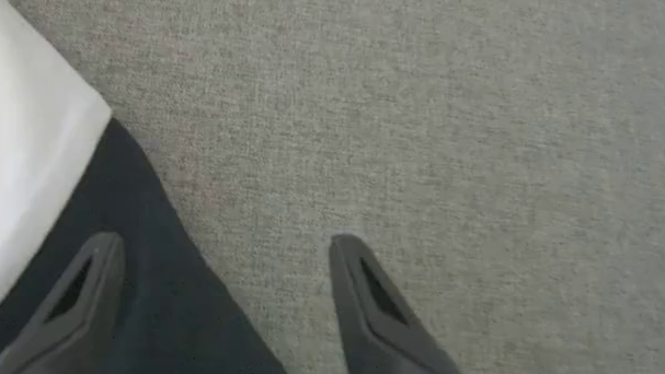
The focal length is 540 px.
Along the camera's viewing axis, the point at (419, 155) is 0.19 m out.
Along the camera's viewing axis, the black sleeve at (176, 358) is 0.13 m out.
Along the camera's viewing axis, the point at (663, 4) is 0.28 m out.
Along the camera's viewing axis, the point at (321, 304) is 0.16 m out.
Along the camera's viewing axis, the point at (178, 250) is 0.14 m out.
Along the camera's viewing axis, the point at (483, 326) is 0.17 m out.
